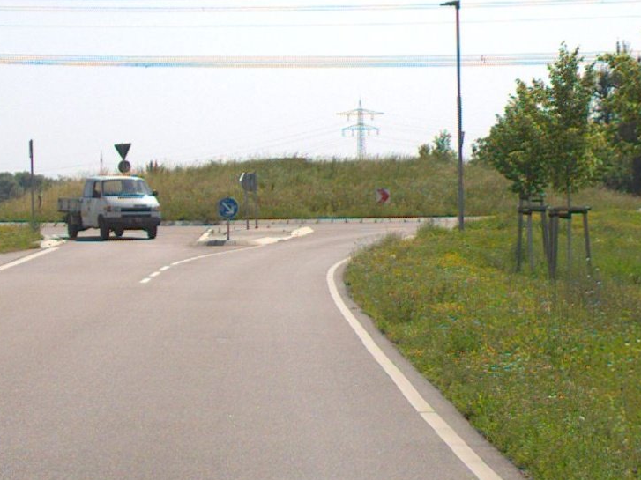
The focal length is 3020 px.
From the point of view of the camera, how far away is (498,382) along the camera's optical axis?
22562 millimetres

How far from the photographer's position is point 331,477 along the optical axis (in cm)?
1600

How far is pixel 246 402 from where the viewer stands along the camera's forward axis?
21.4m

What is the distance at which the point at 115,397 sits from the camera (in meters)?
21.9

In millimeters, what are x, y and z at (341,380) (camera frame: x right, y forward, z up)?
(170, 23980, -1114)

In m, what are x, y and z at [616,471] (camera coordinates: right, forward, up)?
(1.37, 14.04, -1.07)

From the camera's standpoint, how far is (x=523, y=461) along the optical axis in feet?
56.2

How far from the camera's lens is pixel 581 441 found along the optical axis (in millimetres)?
16902

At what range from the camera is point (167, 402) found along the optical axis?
2127 cm

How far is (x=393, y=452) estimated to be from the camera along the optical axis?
57.9ft

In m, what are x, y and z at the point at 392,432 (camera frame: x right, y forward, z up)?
(0.45, 19.02, -1.21)

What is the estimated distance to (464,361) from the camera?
26114 mm

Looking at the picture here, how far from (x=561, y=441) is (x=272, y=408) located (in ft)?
14.4

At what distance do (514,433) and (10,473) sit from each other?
4.02m

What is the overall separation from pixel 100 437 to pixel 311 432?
1.36 meters

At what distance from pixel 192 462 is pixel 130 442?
4.31ft

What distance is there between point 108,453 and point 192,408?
356 cm

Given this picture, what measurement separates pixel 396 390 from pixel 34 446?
576 cm
